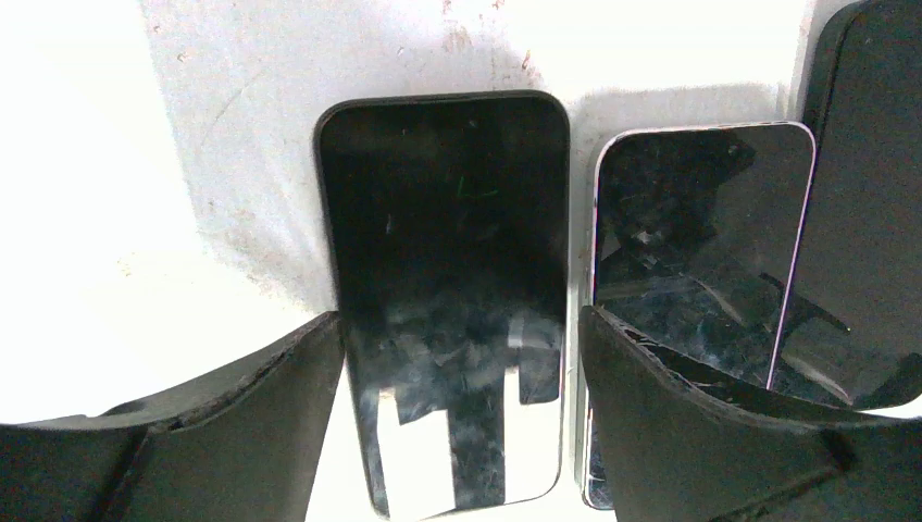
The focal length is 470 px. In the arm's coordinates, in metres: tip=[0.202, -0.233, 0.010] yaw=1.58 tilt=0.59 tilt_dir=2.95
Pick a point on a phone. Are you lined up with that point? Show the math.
Phone: at (443, 165)
Where the gripper would land: (455, 315)
Offset right in the image ≈ -0.004 m
Offset up in the image ≈ 0.047 m
Image right, in the arm's axes = (cos(yaw), sin(yaw)) = (cos(1.58), sin(1.58)) = (-0.009, 1.000)
Image up, in the arm's axes = (-sin(yaw), cos(yaw)) = (-1.000, -0.009)
Move = offset right * image right + offset up * image up = -0.004 * (-0.009, 1.000) + 0.047 * (-1.000, -0.009) = (-0.047, -0.004) m
Goal = tip + move = (0.202, -0.233) + (-0.047, -0.004) = (0.155, -0.237) m
Distance to move = sqrt((-0.047)^2 + (-0.004)^2) = 0.047 m
Lined up (within 0.02 m)? 0.047 >= 0.02, so no
